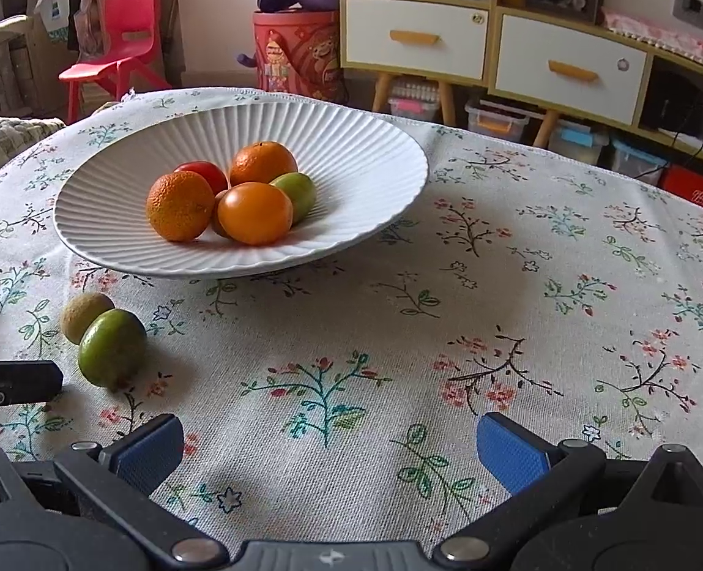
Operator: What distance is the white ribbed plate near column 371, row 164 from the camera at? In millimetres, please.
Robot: I'd say 267 millimetres.
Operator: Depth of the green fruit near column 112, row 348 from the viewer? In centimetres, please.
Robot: That's 16.2 centimetres.
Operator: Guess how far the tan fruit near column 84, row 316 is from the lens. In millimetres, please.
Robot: Roughly 176 millimetres from the viewpoint.
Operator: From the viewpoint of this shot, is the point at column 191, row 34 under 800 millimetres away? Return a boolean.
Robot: false
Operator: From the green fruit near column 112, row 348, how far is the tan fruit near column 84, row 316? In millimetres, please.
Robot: About 29 millimetres apart.
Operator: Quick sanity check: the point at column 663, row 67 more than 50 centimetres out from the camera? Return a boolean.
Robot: true
